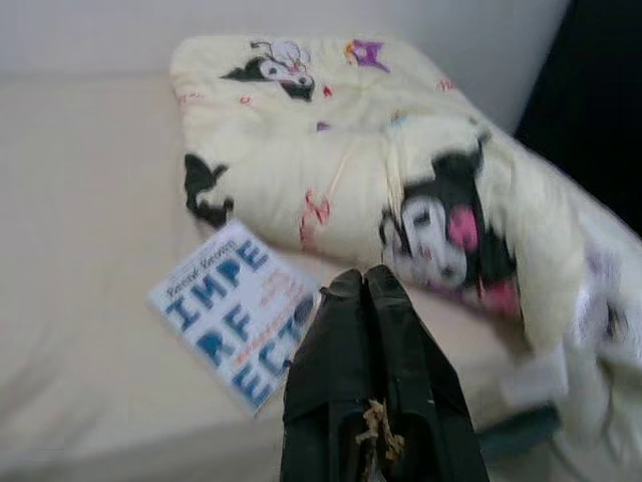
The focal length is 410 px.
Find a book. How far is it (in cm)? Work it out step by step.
Pixel: (239, 305)
Edge pixels: (199, 356), (294, 268)
Apparent size = sqrt((294 - 199)**2 + (356 - 268)**2) = 129 px
Physical size ~ 14.4 cm
Distance = focal length * physical size / apparent size = 410 * 14.4 / 129 = 45.8 cm
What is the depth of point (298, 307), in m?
0.453
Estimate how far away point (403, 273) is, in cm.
50.6
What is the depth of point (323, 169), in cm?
52.1
